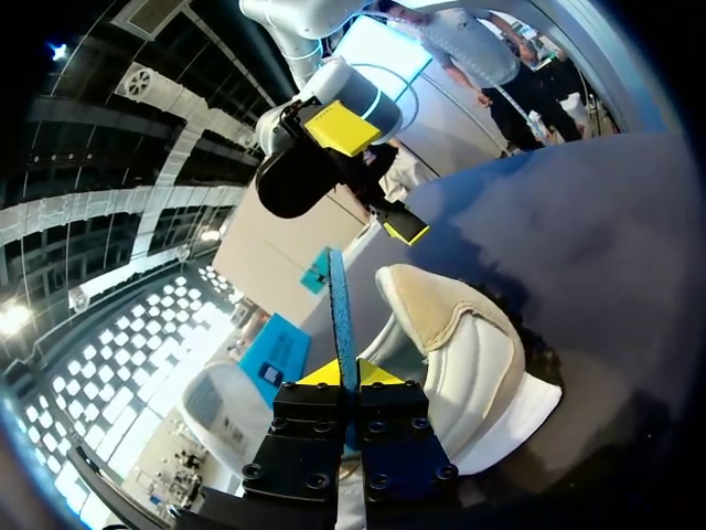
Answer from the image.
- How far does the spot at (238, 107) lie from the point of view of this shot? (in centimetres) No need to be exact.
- Depth: 407 centimetres.
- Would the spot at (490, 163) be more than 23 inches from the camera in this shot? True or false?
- false
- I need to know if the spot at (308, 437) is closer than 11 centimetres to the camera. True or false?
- true
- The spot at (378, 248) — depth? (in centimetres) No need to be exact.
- About 72 centimetres from the camera.
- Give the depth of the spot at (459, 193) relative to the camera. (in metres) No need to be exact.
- Close to 0.43 metres.
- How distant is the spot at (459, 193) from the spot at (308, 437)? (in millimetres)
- I'd say 486 millimetres.
